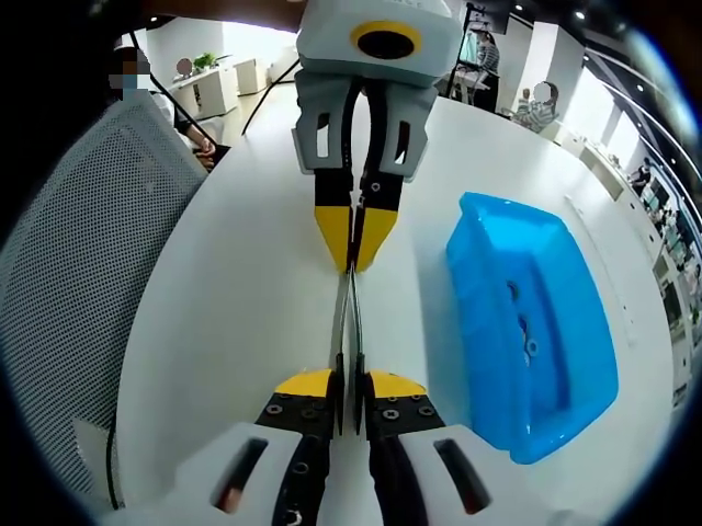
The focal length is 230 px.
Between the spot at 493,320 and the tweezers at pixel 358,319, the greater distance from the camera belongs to the tweezers at pixel 358,319.
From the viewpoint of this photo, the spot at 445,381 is 0.121 m away.
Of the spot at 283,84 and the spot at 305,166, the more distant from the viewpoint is the spot at 283,84.
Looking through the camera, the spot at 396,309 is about 0.147 m away.
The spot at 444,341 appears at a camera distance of 0.136 m.
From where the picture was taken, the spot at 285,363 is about 0.123 m away.
